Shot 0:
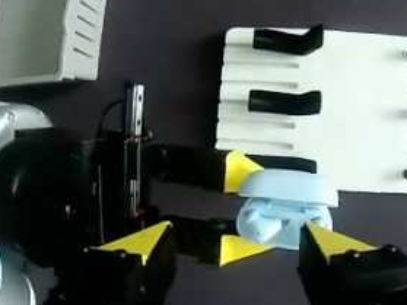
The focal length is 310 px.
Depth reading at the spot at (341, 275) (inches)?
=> 2.9
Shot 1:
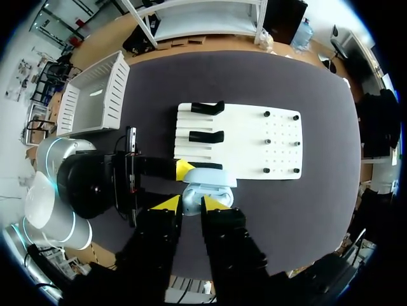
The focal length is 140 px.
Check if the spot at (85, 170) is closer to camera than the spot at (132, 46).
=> Yes
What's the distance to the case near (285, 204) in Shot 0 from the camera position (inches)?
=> 5.8
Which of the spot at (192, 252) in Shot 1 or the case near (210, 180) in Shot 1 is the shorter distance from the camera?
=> case near (210, 180) in Shot 1
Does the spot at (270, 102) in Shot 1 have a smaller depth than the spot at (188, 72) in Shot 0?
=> Yes
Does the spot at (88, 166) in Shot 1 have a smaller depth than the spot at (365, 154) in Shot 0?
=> Yes
